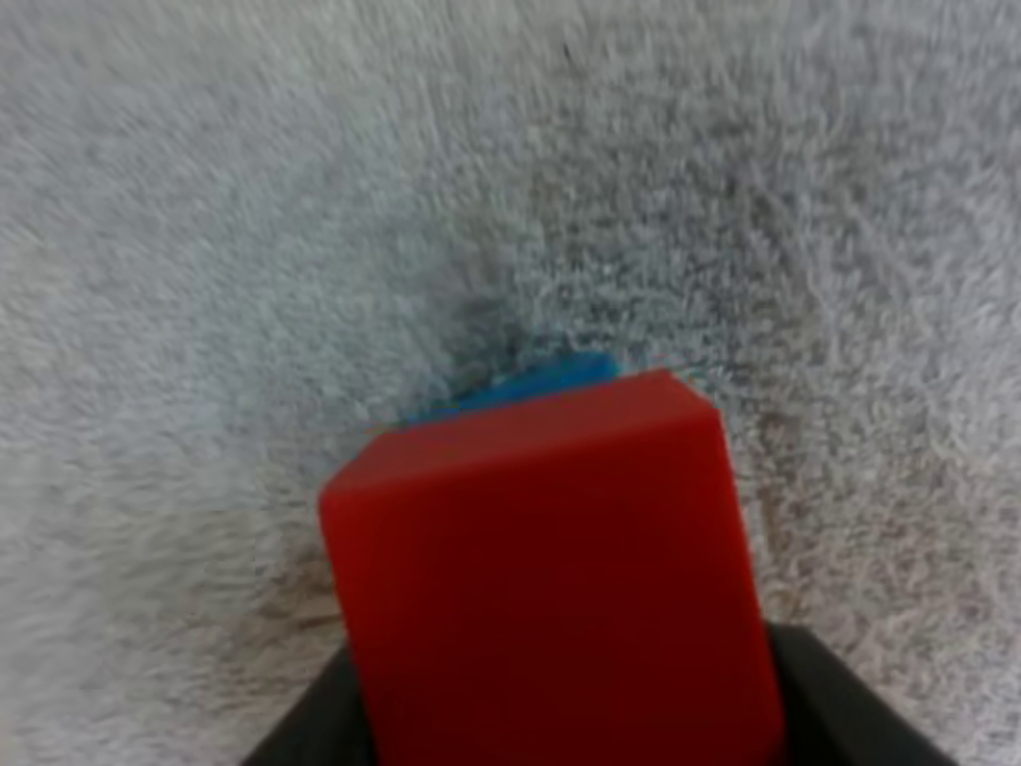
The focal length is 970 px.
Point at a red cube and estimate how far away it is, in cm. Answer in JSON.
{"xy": [551, 573], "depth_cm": 8.6}
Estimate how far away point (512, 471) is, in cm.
8.5
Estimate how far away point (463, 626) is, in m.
0.087
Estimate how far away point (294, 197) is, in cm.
14.5
